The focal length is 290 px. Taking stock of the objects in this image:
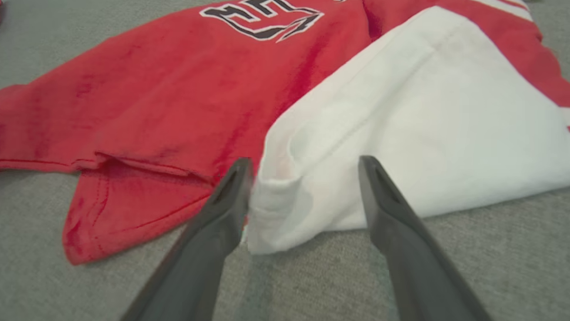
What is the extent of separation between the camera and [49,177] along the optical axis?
0.17m

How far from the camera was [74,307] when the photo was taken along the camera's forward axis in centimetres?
13.1

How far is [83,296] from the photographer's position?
13.2cm

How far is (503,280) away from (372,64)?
0.10 metres

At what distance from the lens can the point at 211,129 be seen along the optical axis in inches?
5.06

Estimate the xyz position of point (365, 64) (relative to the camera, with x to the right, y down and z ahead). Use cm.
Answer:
(3.5, -4.1, 12.2)

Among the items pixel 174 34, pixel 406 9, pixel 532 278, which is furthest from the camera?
pixel 174 34

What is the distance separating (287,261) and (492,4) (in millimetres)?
164

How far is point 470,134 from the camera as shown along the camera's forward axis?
0.12 metres

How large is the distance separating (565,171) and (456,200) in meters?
0.04

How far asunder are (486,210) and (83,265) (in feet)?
0.59

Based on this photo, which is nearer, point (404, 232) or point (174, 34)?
point (404, 232)

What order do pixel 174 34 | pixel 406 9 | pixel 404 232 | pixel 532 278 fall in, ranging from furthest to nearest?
pixel 174 34 > pixel 406 9 > pixel 532 278 > pixel 404 232

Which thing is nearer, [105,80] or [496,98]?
[496,98]

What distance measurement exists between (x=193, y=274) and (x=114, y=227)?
3.40 inches

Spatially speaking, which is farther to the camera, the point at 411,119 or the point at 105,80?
the point at 105,80

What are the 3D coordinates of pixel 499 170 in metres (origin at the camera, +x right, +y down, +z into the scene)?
(0.084, 0.004, 0.110)

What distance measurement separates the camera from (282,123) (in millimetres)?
115

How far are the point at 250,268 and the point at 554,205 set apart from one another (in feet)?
0.41

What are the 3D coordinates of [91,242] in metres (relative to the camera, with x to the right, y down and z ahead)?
(-0.085, 0.036, 0.131)

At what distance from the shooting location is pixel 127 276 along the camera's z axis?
13.1cm

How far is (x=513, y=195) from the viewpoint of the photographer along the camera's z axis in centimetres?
11.1

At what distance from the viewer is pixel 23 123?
16.1cm
